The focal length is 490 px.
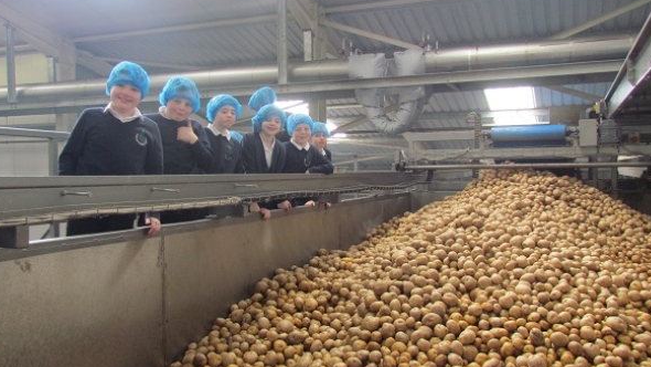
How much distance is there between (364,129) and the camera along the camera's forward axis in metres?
13.0

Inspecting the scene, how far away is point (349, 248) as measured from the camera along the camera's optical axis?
12.4 ft

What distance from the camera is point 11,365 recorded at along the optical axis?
1371 mm

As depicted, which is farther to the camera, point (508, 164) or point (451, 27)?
point (451, 27)

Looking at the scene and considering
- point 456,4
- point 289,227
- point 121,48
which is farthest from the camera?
point 121,48

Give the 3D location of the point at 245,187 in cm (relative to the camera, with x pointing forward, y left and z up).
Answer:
(255, 42, -2)

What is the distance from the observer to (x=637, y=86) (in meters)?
3.70

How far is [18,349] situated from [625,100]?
4.50 m

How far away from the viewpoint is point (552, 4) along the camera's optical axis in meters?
6.98

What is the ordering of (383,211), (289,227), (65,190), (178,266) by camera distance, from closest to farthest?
(65,190)
(178,266)
(289,227)
(383,211)

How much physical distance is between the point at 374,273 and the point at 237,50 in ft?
23.4

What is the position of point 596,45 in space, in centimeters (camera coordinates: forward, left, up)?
(582, -319, 162)

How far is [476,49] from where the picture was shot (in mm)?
6361

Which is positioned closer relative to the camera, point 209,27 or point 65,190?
point 65,190

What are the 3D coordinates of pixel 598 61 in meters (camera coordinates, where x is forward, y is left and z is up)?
(5.76, -3.18, 1.42)

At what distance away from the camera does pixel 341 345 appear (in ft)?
6.95

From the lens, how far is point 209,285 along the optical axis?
2260 mm

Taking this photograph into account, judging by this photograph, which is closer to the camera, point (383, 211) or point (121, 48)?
point (383, 211)

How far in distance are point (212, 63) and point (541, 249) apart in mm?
8020

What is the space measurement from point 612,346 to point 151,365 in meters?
1.81

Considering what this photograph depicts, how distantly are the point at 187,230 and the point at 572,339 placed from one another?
1.64m

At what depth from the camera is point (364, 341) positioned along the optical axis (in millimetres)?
2101

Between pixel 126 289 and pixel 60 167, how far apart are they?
75 centimetres
